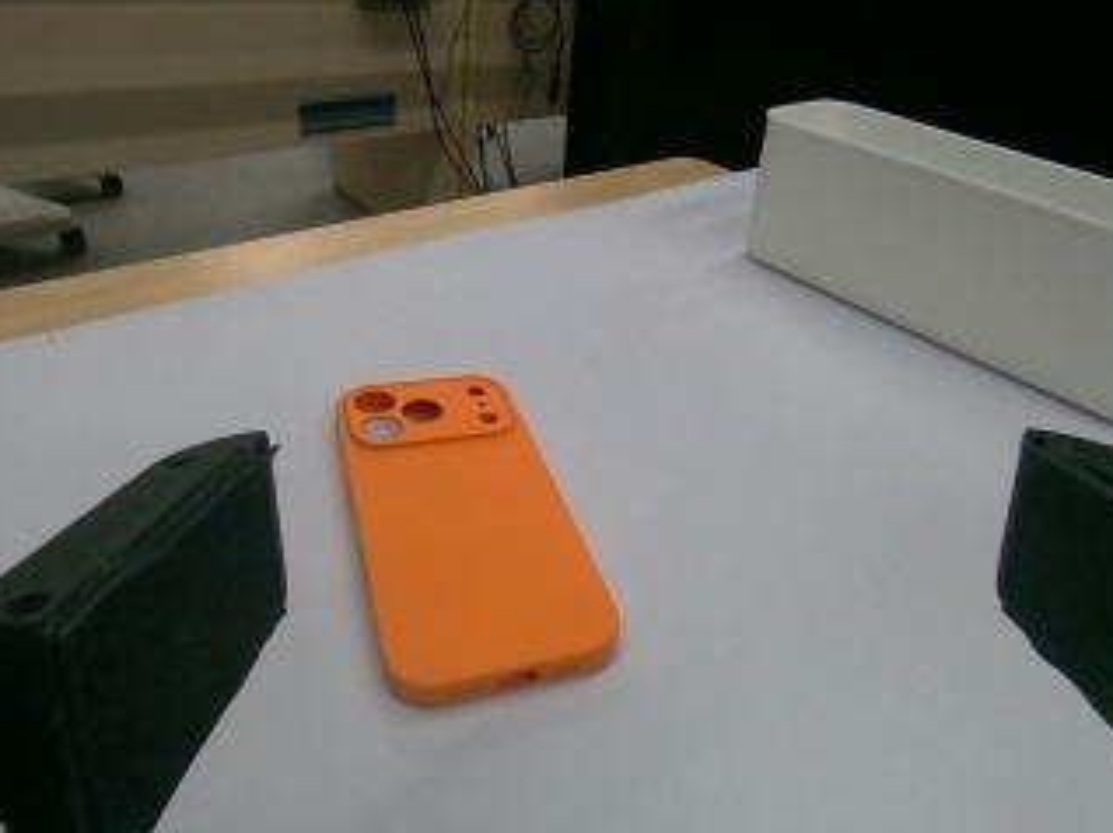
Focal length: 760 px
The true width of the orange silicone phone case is 7.5 centimeters.
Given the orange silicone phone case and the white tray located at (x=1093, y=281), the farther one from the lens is the white tray.
